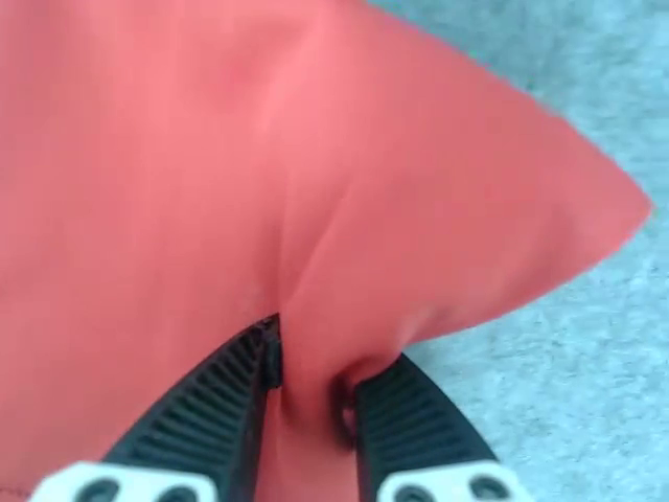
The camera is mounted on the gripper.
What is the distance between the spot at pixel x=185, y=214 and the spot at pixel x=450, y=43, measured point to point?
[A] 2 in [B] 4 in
[B]
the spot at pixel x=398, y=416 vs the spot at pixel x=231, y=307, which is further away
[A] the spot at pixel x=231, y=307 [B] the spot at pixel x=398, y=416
[A]
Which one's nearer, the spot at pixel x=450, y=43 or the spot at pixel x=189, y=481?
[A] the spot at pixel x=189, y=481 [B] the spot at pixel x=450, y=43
[A]
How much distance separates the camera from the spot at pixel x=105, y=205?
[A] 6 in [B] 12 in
[A]
